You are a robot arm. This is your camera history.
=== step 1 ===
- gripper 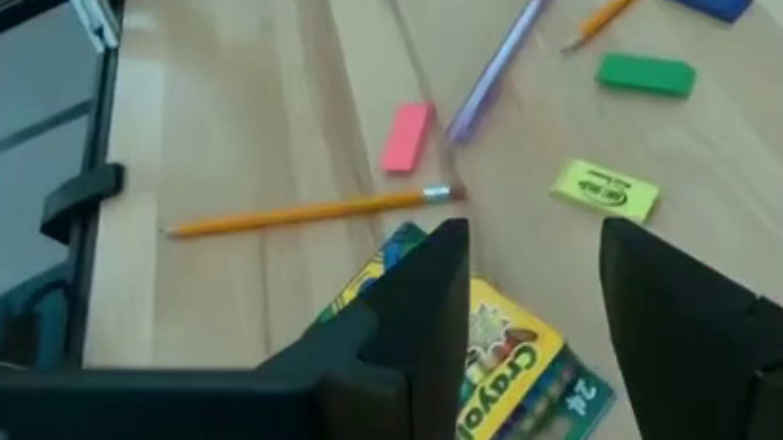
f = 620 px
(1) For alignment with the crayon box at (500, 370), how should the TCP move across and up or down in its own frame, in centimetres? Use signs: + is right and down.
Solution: -0.1, 11.3
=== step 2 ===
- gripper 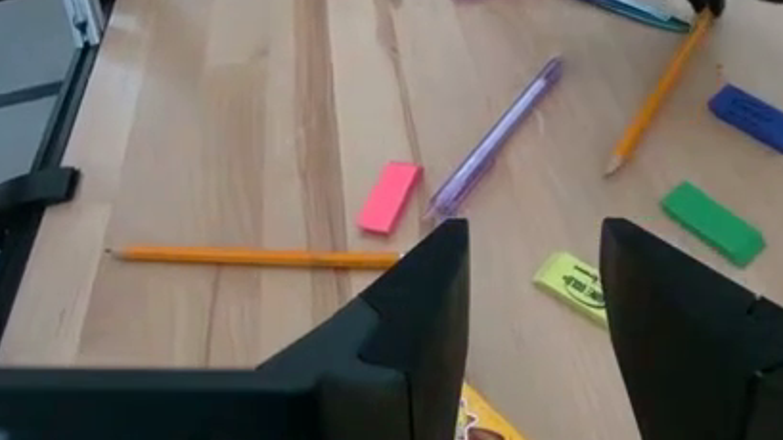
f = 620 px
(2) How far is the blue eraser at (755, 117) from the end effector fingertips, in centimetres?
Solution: 26.9
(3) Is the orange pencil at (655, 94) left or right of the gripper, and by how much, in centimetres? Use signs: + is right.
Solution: 9.4
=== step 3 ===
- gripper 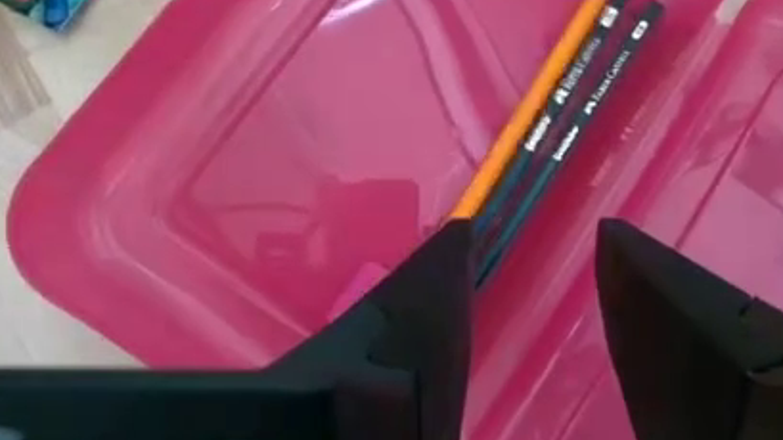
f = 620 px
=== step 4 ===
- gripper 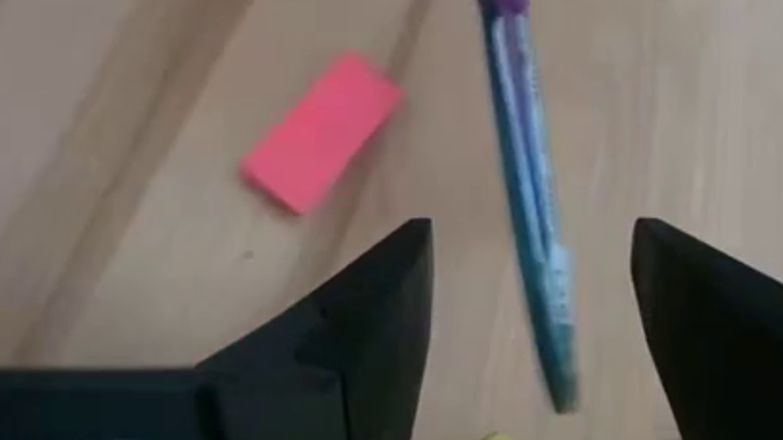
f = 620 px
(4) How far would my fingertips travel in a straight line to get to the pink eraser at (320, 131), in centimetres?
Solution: 7.2
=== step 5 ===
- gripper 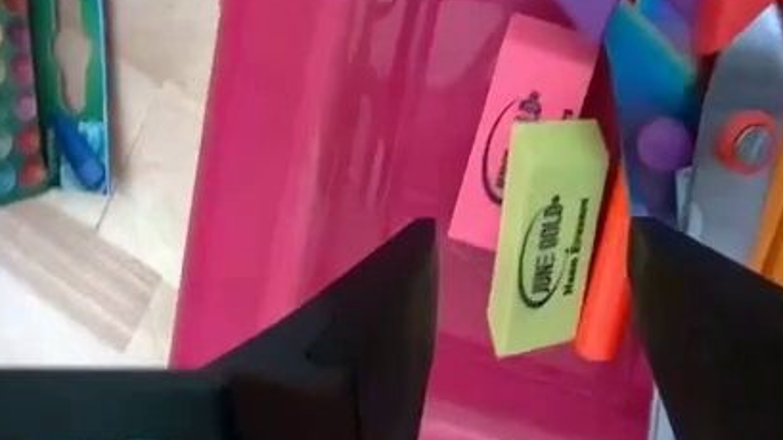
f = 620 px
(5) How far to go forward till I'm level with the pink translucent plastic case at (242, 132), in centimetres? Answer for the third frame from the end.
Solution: 11.2
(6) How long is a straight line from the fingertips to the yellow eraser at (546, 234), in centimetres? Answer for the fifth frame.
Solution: 1.3
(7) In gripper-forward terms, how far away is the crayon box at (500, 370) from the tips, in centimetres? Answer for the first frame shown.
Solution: 9.5
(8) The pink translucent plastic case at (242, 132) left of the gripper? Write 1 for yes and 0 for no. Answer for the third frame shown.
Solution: 1
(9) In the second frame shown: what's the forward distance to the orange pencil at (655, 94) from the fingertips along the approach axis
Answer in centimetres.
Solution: 24.9
